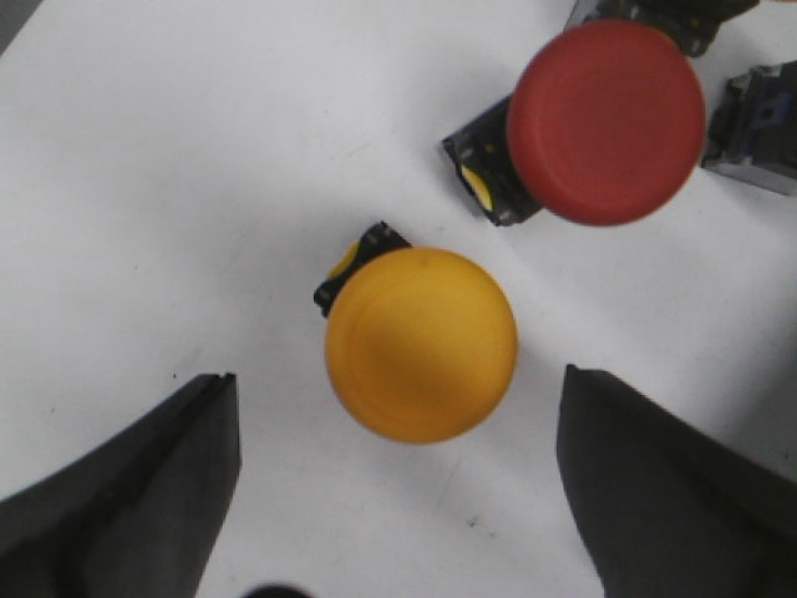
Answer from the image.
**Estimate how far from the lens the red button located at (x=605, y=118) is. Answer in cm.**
11.8

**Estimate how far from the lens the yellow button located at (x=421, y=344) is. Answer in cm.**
11.8

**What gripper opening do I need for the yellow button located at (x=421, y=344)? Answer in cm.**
3.8

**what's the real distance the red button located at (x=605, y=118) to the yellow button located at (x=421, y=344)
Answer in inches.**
2.2

